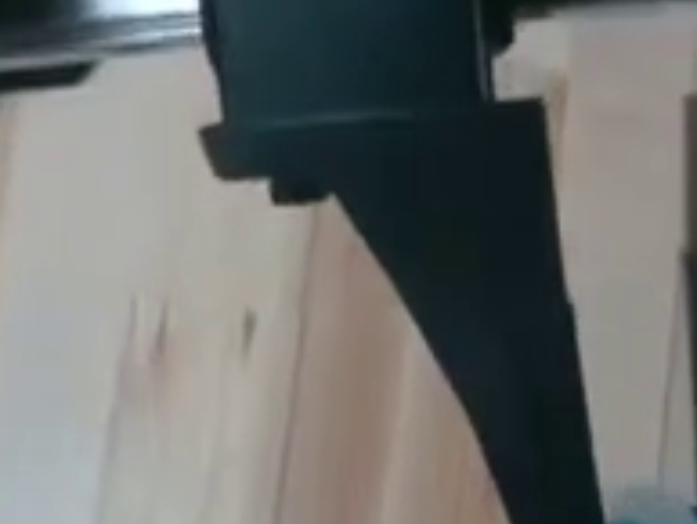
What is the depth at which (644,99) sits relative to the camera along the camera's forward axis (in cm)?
40.6

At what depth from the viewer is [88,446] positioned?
37.7 centimetres

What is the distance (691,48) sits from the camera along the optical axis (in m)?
0.411

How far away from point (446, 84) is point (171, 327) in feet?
0.956

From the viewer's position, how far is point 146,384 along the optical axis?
1.253 feet

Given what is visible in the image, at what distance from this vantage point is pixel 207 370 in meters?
0.383

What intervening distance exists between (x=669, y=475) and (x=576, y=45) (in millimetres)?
152

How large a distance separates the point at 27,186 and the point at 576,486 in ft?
1.024

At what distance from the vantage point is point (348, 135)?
10.4cm

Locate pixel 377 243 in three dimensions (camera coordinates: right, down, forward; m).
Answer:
(0.003, -0.001, 0.109)

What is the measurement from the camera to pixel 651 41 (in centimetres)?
41.2

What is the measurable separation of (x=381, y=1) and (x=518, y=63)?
31.3 centimetres

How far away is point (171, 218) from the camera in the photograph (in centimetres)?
39.6

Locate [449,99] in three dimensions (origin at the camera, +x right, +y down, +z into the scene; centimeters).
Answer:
(0.9, -1.4, 10.5)

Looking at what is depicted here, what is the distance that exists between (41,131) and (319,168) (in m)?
0.314

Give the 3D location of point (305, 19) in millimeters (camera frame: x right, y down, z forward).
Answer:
(-3, -21, 106)

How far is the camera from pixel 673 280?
0.389m

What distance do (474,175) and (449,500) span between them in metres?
0.280
